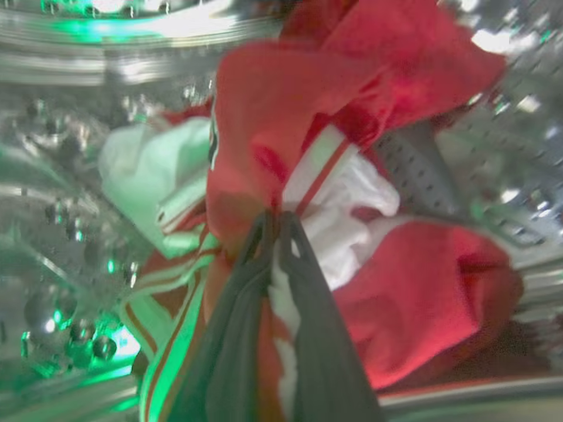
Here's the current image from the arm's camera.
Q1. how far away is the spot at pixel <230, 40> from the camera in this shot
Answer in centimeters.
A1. It's 27.8cm away.

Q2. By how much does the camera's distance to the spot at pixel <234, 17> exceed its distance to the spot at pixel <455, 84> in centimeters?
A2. The spot at pixel <234, 17> is 8.2cm farther back.

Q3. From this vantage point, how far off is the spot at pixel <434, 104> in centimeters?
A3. About 19.6cm from the camera.

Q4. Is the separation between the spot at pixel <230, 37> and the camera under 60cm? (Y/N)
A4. Y.

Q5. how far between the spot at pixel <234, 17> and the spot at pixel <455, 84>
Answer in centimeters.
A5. 21.2cm

